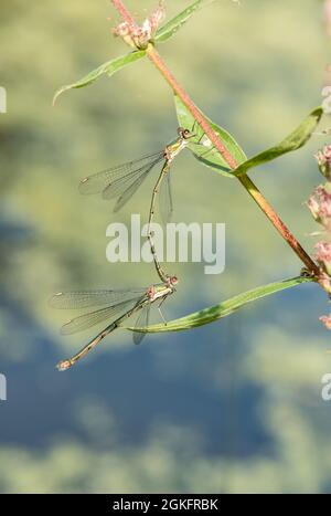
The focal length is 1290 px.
The length of the mating damselfly pair located at (135, 297) is about 3 inches.
